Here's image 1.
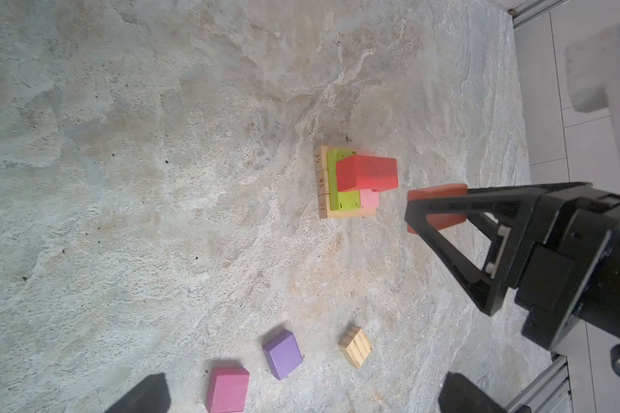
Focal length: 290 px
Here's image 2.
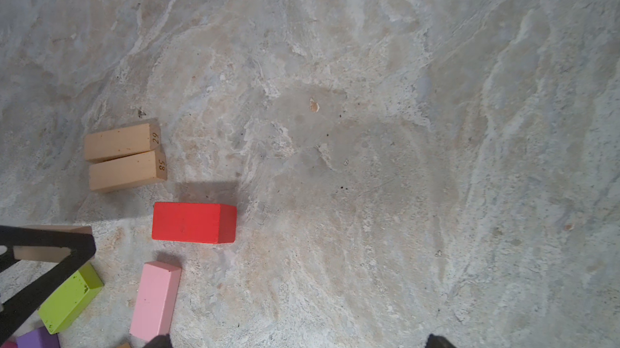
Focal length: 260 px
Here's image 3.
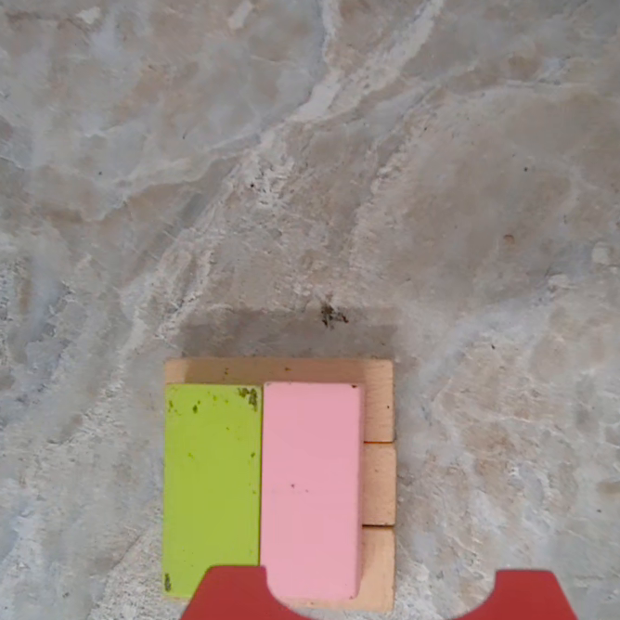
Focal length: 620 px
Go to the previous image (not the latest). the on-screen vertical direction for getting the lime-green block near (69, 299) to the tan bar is up
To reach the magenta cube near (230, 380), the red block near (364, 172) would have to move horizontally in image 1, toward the left.
